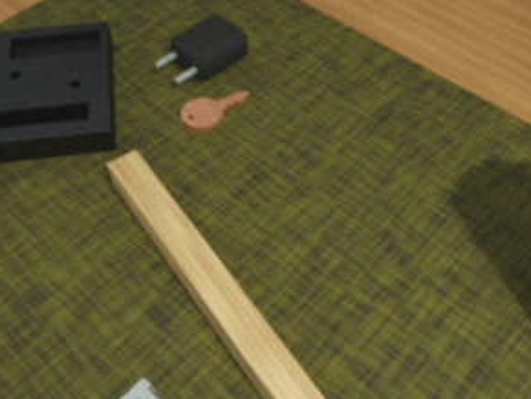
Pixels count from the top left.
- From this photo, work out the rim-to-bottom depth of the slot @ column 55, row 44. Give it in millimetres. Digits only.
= 7
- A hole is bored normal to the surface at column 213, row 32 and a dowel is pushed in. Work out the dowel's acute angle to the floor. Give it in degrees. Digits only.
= 90
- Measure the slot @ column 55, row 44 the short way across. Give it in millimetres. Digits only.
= 20
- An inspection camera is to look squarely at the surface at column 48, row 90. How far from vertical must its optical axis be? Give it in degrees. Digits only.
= 0
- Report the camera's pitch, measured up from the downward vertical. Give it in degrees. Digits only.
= 38
